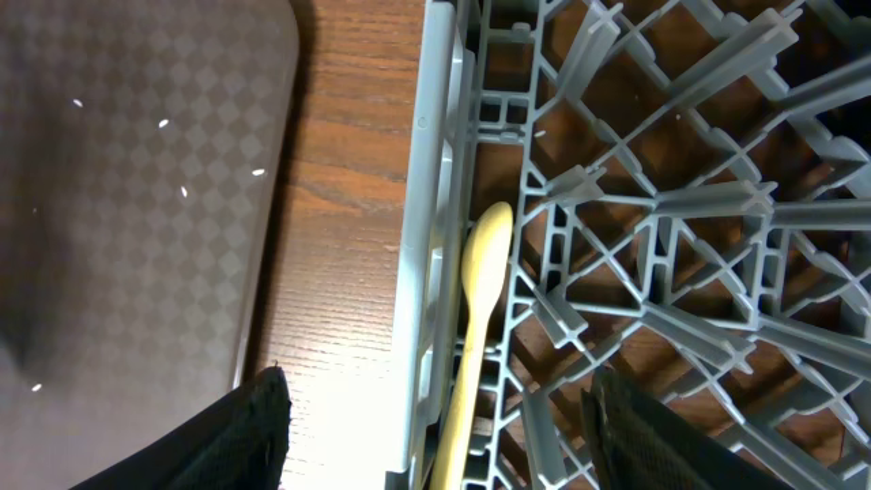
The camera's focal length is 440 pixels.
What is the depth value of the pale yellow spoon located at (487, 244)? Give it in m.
Close to 0.21 m.

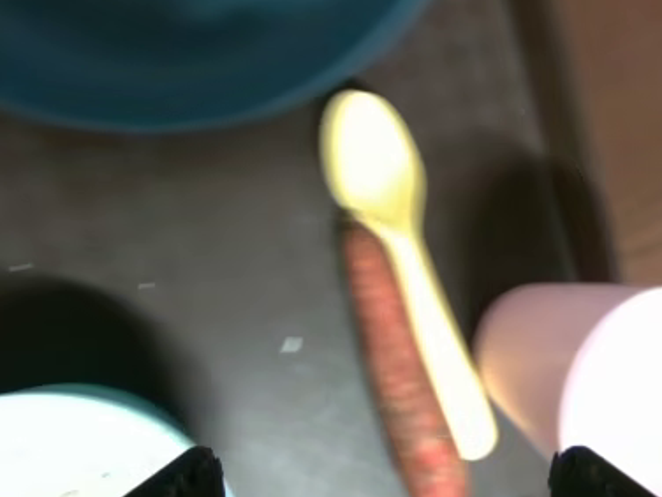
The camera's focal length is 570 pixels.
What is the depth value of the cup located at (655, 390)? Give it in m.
Close to 0.20 m.

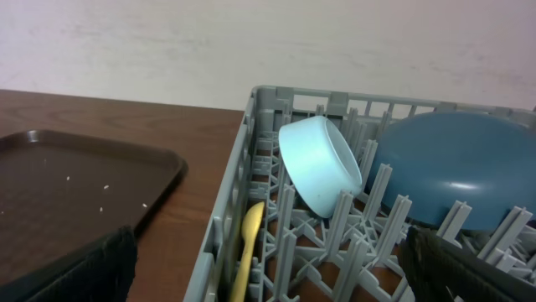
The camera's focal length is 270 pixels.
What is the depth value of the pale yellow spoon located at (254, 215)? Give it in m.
Close to 0.29 m.

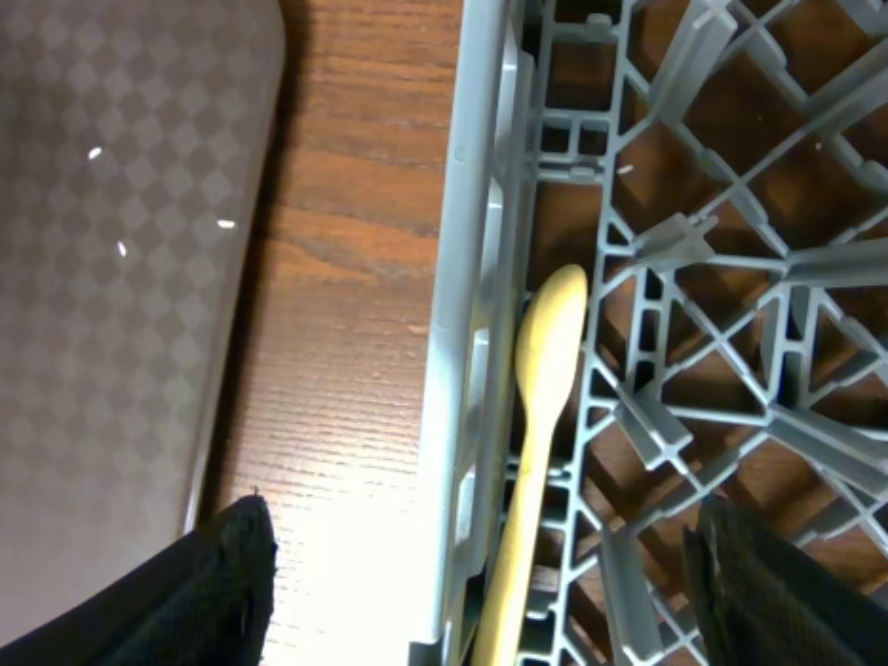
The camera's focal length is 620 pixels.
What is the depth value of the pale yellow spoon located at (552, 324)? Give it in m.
Close to 0.21 m.

